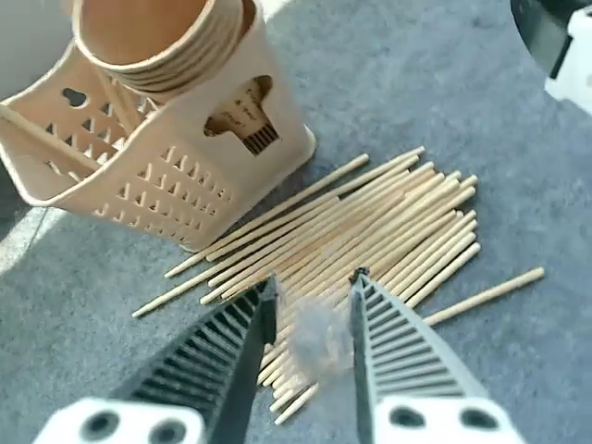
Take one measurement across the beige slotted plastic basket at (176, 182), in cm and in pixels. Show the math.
Physical size ~ 15.3 cm
Edge pixels: (21, 194), (288, 85)
Size in the image = sqrt((288 - 21)**2 + (194 - 85)**2) = 288 px
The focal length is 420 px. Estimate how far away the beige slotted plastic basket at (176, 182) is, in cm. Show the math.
Distance from the camera = focal length * physical size / size in the image = 420 * 15.3 / 288 = 22.3 cm
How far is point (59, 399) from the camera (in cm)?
35.1
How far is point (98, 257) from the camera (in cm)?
37.8
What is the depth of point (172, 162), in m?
0.230
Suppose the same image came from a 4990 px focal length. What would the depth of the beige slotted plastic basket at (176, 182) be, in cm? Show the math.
Distance from the camera = focal length * physical size / size in the image = 4990 * 15.3 / 288 = 265.1 cm
